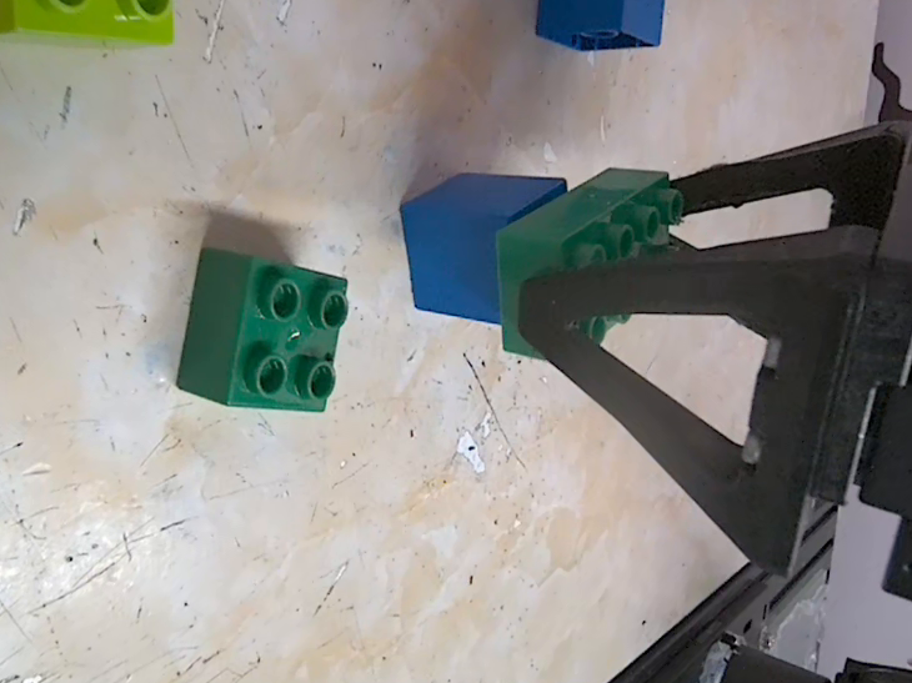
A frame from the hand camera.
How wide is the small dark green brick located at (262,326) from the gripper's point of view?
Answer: It's about 3.6 centimeters across.
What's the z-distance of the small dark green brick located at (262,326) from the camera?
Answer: 18.6 centimeters from the camera.
